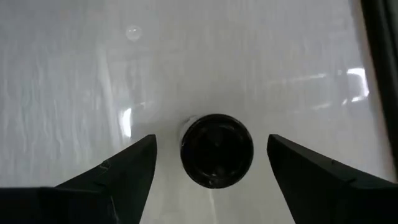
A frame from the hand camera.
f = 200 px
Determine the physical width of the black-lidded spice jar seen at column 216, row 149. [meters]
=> 0.045 meters
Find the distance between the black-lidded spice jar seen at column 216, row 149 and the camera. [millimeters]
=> Approximately 123 millimeters.
